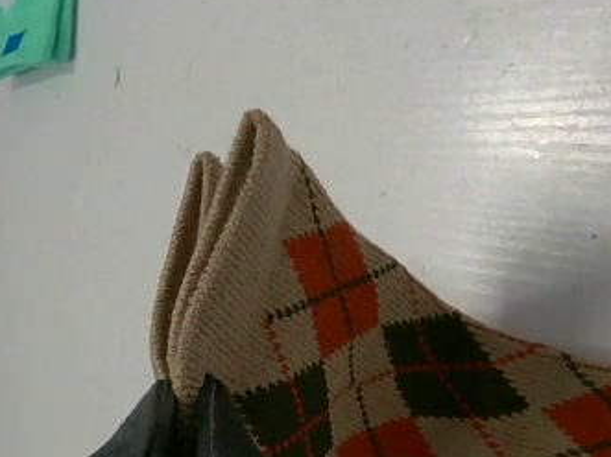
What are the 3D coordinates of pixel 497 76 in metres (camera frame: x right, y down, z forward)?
(0.062, -0.049, 0.252)

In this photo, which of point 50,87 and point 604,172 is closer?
point 604,172

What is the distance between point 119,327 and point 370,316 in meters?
0.241

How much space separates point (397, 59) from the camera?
27.9 centimetres

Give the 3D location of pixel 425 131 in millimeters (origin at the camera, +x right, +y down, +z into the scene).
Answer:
(42, -34, 270)

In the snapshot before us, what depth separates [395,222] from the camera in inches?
10.88

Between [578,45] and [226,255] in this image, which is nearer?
[226,255]

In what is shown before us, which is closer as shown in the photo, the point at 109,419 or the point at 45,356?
the point at 109,419

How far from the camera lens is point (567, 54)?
23.7 centimetres

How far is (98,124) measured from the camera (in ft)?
1.373

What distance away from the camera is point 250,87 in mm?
333

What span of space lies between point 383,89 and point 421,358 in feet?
0.361

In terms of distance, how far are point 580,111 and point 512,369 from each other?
81mm

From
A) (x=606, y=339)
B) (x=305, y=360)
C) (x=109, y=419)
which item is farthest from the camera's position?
(x=109, y=419)

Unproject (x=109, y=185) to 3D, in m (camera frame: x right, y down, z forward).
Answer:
(-0.112, -0.025, 0.410)

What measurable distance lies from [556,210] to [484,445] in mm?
76

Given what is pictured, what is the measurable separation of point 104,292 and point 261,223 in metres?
0.282

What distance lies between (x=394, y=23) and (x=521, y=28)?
0.051 metres

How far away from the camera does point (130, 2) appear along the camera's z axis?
39.9 cm

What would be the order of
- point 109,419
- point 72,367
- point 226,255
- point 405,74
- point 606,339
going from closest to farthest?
point 226,255 → point 606,339 → point 405,74 → point 109,419 → point 72,367

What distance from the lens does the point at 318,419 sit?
0.181 meters

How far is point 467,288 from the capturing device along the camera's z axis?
25.5 cm

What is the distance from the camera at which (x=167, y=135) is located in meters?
0.374
